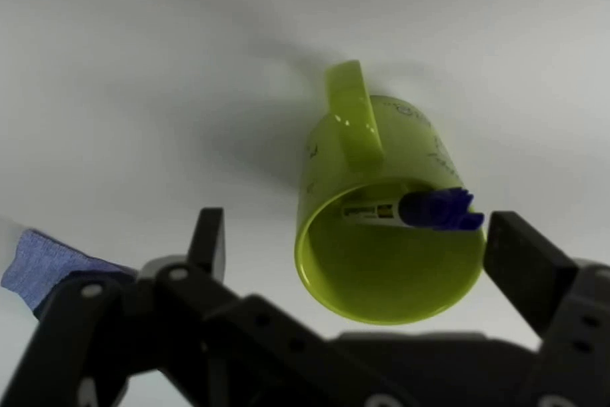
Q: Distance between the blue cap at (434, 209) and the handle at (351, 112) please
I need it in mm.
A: 53 mm
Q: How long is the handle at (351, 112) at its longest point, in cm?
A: 5.1 cm
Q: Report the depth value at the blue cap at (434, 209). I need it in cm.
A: 19.3 cm
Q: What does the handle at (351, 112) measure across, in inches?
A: 0.6 in
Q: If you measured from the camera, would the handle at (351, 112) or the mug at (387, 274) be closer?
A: The handle
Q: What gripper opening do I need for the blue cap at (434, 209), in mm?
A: 16 mm
